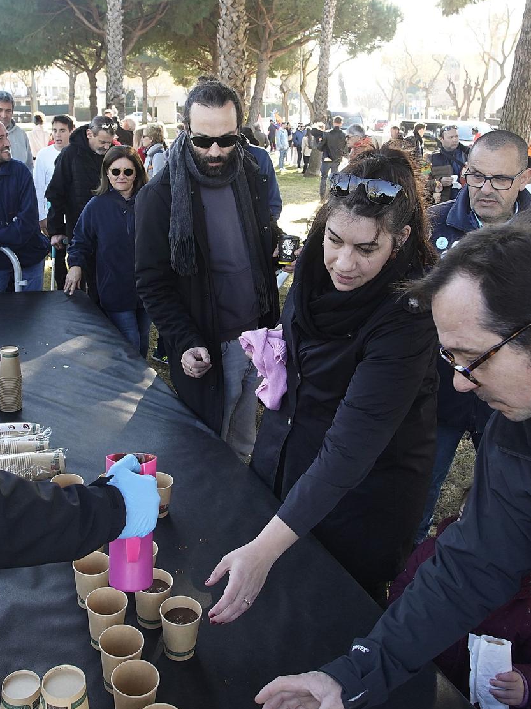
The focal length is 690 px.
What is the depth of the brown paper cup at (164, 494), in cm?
190.4
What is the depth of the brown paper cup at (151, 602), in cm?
147.9
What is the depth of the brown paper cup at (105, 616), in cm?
146.4
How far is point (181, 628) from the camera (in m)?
1.385
